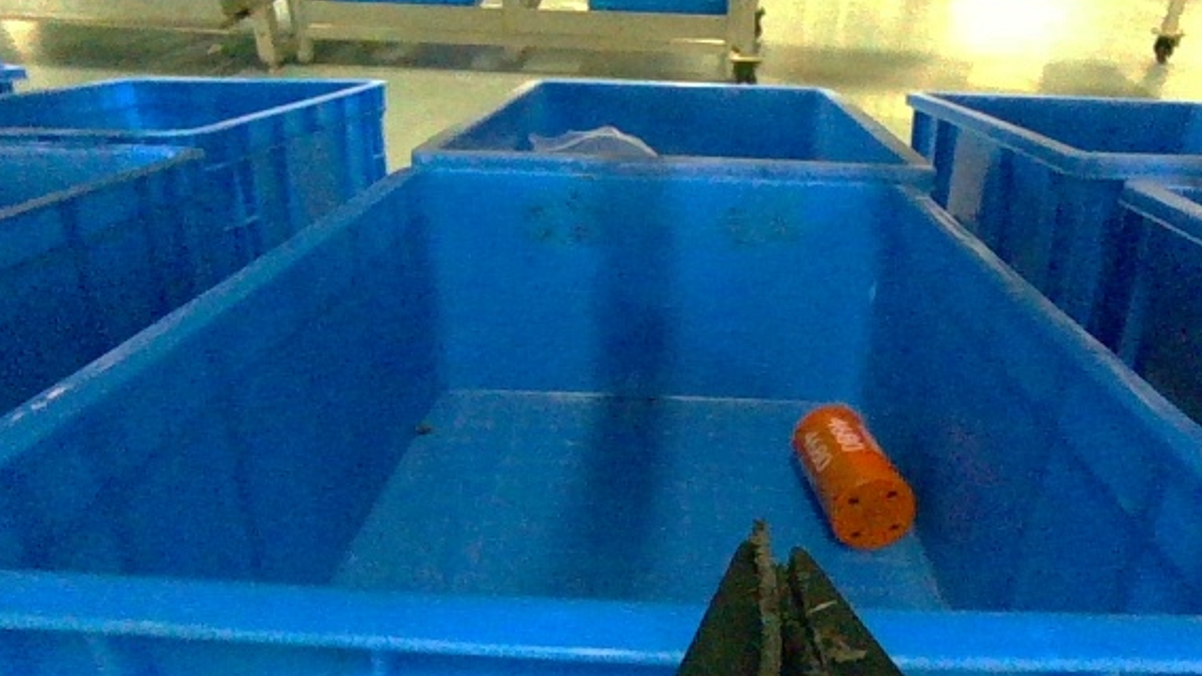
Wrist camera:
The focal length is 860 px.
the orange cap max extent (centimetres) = 8.4
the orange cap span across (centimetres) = 4.3
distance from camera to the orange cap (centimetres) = 43.4
